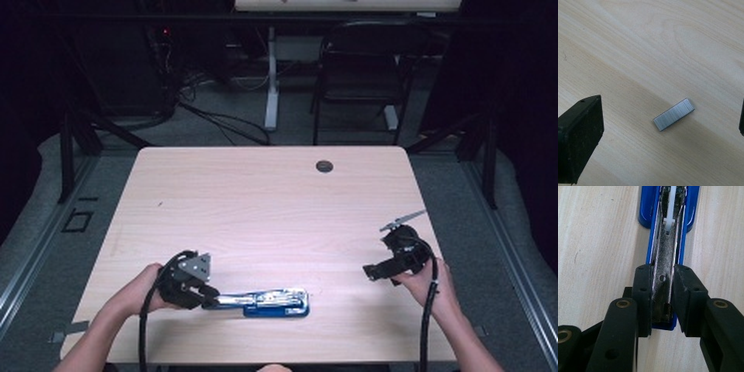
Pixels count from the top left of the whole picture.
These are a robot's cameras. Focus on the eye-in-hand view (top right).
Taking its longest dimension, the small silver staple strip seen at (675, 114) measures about 4 cm.
